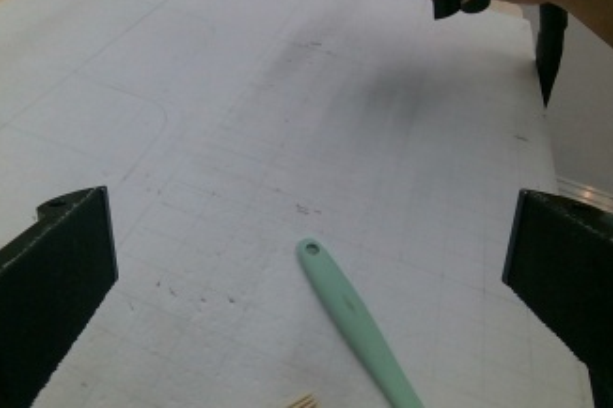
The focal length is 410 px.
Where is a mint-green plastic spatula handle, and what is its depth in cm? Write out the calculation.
Pixel: (343, 301)
Opposite edges: (342, 336), (371, 318)
Apparent size = √((371 - 342)² + (336 - 318)²) = 34 px
Physical size ≈ 1.8 cm
Distance from the camera = focal length · physical size / apparent size = 410 · 1.8 / 34 = 21.7 cm
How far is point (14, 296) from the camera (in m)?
0.065
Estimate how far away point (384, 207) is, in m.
0.263
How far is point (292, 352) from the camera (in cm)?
19.8
